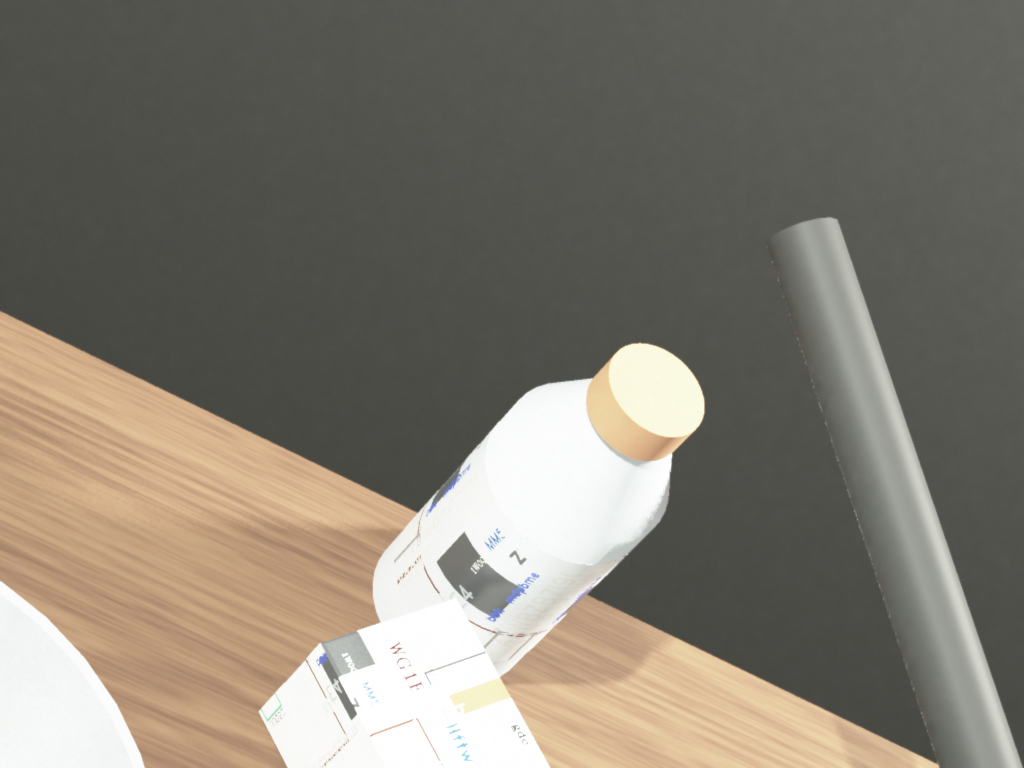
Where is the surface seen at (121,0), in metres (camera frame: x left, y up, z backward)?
(0.162, 0.159, -1.155)

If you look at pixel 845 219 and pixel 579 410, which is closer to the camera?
pixel 579 410

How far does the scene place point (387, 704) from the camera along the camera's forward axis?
2.505ft

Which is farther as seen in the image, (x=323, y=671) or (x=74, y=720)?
(x=323, y=671)

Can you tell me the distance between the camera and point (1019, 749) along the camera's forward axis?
1422 mm

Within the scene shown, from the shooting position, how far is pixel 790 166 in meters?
1.154

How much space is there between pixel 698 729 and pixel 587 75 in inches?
14.04

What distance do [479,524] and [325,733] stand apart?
7.3 centimetres

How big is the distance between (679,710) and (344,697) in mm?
148

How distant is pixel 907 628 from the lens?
2.540 feet

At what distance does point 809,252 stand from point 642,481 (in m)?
0.086

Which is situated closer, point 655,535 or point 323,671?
point 323,671

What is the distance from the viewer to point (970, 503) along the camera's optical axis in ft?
4.230

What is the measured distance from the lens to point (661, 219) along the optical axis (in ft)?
3.907

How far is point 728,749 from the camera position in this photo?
872mm

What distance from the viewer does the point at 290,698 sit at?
2.564 ft

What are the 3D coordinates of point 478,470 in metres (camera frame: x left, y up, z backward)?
(0.009, -0.025, -0.789)
